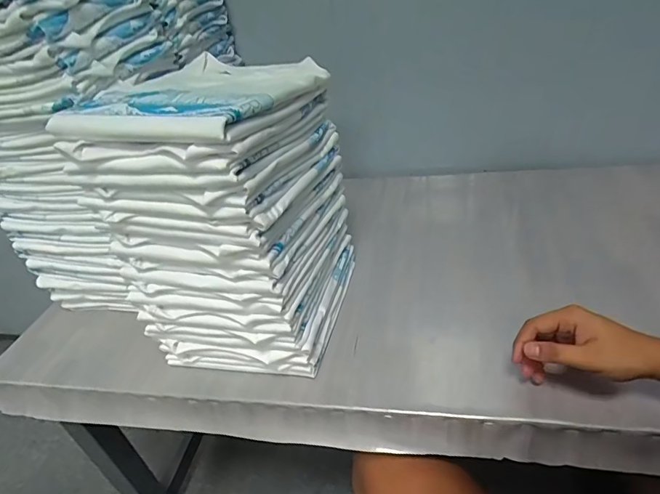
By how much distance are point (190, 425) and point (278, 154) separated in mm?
396

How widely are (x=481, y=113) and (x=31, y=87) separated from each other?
0.72 meters

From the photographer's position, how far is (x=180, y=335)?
0.59 metres

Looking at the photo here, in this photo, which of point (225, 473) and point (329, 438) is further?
point (225, 473)

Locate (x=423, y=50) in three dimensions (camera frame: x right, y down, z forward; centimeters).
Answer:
(14.1, -29.6, 66.0)

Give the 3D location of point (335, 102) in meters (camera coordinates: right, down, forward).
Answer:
(0.013, -0.343, 1.043)

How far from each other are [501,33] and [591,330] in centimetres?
35.3

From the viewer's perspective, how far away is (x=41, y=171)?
606 mm

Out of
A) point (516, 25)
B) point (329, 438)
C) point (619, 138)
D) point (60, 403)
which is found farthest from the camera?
point (619, 138)

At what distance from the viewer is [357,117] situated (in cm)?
103.8

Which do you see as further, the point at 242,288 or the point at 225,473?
the point at 225,473

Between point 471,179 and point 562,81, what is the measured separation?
0.979ft

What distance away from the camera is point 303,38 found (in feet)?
2.89

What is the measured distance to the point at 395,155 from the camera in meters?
1.12

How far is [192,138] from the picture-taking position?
400mm

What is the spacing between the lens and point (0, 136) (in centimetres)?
58.2

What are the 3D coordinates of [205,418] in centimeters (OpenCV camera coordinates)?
(-16.9, 23.3, 59.4)

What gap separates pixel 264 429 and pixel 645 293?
606 millimetres

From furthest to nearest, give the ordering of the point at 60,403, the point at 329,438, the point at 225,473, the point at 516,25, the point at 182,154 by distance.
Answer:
the point at 225,473 → the point at 60,403 → the point at 329,438 → the point at 516,25 → the point at 182,154

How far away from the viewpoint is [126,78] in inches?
22.50

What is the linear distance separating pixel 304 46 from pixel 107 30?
44.2 cm

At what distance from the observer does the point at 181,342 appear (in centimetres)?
59.7

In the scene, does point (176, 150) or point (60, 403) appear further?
point (60, 403)
